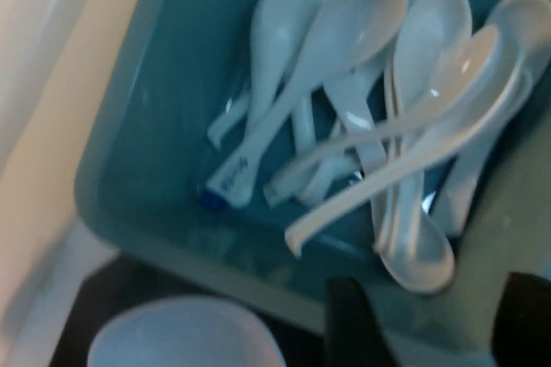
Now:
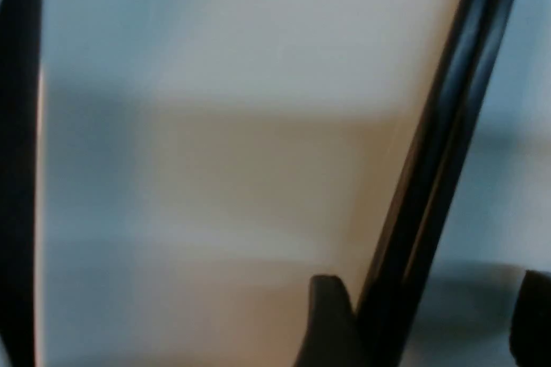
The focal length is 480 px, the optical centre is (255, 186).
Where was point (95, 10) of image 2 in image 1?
out of view
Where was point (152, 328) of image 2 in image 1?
out of view
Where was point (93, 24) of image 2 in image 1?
out of view
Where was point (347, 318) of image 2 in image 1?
on the gripper
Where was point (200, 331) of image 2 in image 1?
out of view
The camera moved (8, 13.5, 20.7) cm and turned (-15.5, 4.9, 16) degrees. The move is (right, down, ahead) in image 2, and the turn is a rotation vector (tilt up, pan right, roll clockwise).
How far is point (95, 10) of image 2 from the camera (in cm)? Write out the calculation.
Match in image 1: out of view, so can't triangulate
Estimated depth ≈ 12.0 cm
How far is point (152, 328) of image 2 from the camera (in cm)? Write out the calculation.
Match in image 1: out of view, so can't triangulate
Estimated depth ≈ 14.3 cm
